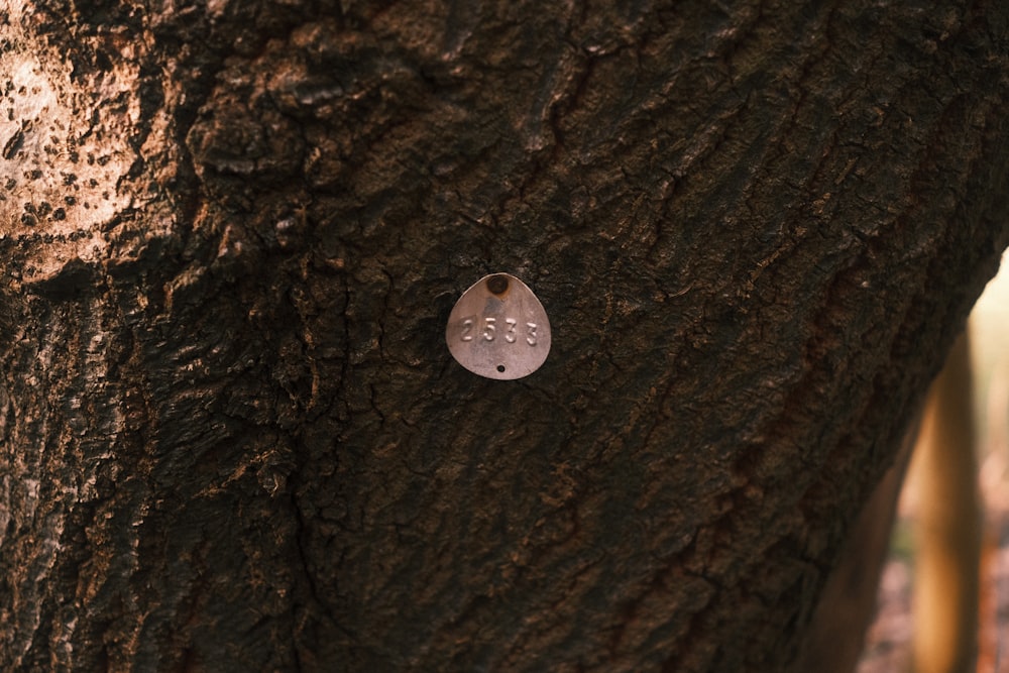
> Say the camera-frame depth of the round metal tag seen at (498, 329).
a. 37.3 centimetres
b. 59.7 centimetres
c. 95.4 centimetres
a
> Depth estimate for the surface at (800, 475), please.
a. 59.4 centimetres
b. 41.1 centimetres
b
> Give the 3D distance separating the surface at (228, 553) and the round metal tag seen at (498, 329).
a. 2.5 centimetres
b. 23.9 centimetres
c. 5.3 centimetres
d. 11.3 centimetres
d
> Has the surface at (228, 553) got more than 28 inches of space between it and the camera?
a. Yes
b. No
b
